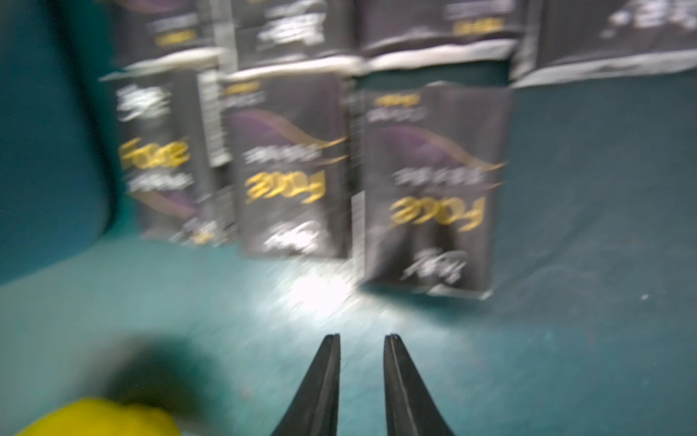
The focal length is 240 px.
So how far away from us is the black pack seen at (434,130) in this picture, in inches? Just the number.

3.0

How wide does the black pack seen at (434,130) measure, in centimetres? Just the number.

4.2

